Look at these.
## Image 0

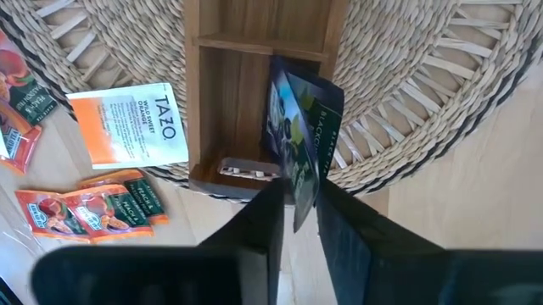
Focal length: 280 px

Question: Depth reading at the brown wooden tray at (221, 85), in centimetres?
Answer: 18.5 cm

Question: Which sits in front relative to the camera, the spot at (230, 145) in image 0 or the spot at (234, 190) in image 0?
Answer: the spot at (234, 190) in image 0

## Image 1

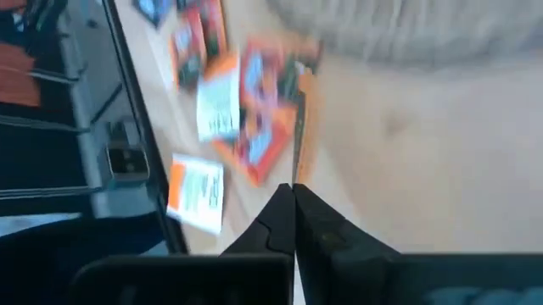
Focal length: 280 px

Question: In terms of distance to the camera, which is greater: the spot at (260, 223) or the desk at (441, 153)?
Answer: the desk at (441, 153)

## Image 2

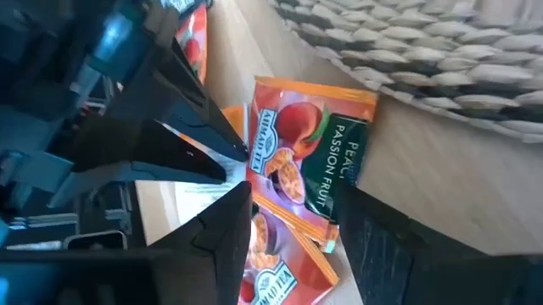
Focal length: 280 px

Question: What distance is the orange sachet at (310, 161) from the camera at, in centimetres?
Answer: 11.8 cm

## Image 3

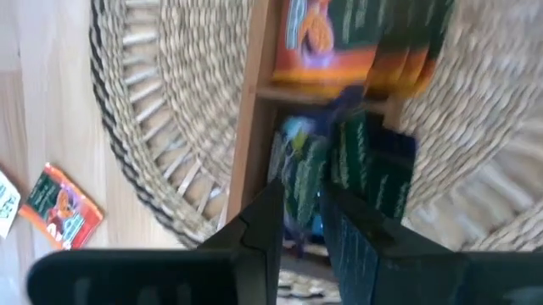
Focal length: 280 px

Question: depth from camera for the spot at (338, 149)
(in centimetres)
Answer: 11.8 cm

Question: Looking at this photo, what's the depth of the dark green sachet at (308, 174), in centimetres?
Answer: 12.2 cm

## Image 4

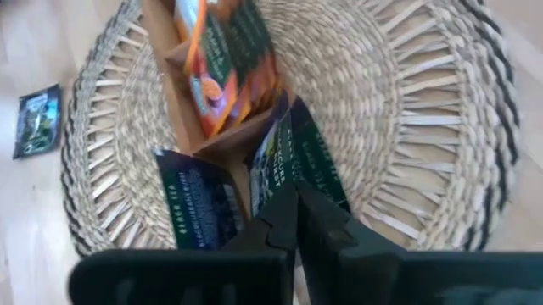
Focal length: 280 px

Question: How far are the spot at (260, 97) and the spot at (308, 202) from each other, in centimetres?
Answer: 8.9 cm

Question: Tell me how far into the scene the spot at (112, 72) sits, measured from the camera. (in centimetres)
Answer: 28.0 cm

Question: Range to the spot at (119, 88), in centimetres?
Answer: 27.3 cm

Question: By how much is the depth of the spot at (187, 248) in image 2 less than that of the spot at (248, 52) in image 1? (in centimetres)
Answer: 20.4 cm

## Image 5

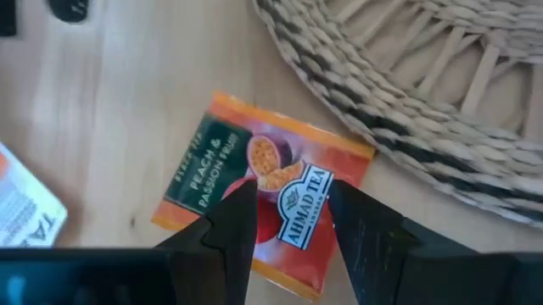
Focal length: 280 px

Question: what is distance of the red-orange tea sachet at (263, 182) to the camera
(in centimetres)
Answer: 12.6 cm

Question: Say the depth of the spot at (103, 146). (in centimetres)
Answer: 15.6 cm

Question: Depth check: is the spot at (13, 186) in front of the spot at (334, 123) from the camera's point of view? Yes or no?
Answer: no

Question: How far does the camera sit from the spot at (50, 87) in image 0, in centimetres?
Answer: 21.3 cm

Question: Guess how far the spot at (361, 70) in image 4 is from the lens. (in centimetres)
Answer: 20.5 cm

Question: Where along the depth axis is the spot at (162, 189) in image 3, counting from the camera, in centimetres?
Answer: 22.2 cm

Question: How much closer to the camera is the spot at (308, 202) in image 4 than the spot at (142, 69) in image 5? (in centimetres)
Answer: 7.9 cm

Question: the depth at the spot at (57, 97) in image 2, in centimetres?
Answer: 10.0 cm

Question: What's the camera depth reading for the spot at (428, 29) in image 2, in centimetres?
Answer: 8.6 cm

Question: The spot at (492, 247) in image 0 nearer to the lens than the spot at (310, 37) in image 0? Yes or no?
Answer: no

